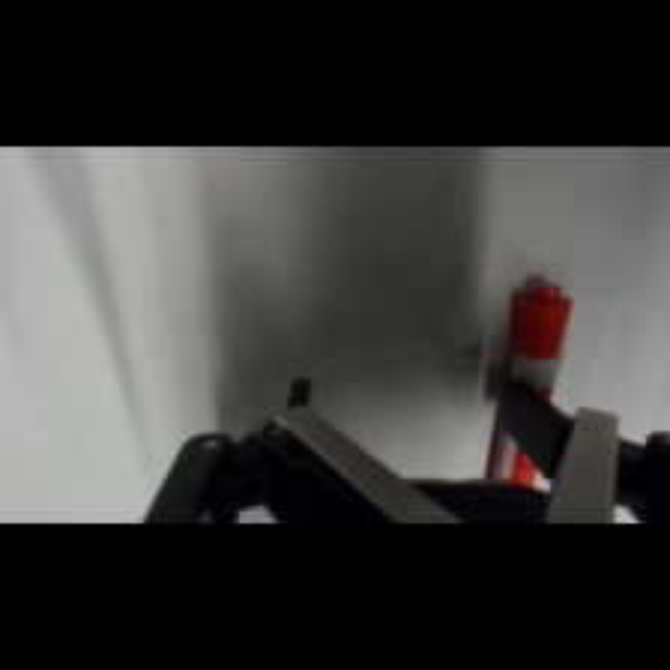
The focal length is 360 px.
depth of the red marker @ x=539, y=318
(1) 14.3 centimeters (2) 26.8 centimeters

1

